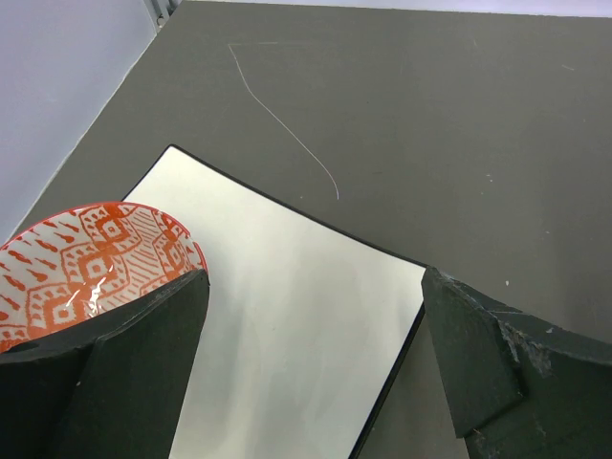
Question: I'd like the distance from the camera to the white plate at [287, 316].
Answer: 8.6 inches

Question: From the camera's viewpoint, is the orange-patterned bowl at [86, 258] closer in than the point at [455, 138]?
Answer: yes

Question: Which is closer to where the photo was taken from, the point at [399, 98] or the point at [123, 243]?
Answer: the point at [123, 243]

Question: Camera-to-point at [480, 282] range?
Answer: 9.2 inches

